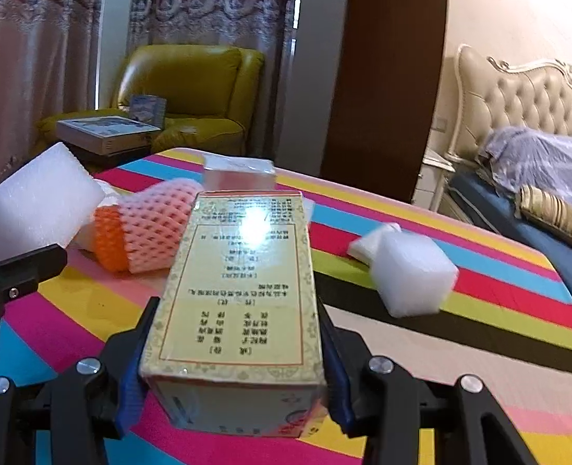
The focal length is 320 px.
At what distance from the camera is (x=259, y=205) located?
0.140 meters

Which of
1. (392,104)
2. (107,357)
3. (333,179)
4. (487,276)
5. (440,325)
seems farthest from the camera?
(333,179)

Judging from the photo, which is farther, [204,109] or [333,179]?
[204,109]

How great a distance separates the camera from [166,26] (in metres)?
1.664

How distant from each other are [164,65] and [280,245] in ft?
5.756

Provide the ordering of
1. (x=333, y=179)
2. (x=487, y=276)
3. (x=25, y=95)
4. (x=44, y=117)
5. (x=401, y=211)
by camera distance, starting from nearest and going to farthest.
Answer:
(x=487, y=276) → (x=401, y=211) → (x=333, y=179) → (x=25, y=95) → (x=44, y=117)

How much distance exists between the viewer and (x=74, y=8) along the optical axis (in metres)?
1.095

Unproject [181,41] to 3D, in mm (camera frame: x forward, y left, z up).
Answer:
(1699, 616, 1208)

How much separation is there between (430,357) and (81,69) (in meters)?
1.875

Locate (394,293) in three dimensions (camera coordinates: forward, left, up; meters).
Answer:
(0.272, -0.097, -0.053)

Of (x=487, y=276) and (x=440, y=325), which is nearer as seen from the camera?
(x=440, y=325)

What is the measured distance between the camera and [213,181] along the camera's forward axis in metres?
0.282

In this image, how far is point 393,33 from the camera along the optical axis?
0.664m

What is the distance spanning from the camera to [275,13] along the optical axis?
4.996ft

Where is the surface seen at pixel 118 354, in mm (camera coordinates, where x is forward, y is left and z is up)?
(77, 46, -35)

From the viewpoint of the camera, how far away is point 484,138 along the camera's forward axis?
1655 millimetres

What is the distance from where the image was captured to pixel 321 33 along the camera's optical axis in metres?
1.383

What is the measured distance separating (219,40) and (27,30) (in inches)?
44.23

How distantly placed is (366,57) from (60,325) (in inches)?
31.94

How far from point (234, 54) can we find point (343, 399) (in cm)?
176.0

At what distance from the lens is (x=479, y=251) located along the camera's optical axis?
0.425m

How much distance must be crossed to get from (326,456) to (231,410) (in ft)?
0.366

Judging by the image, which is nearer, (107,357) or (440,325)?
(107,357)
